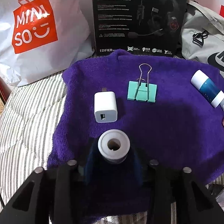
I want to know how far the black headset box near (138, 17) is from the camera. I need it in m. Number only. 0.170
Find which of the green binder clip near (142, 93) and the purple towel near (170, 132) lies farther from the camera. green binder clip
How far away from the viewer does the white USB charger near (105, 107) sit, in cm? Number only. 12.5
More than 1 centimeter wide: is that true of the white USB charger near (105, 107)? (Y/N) Y
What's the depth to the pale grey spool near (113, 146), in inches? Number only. 4.2
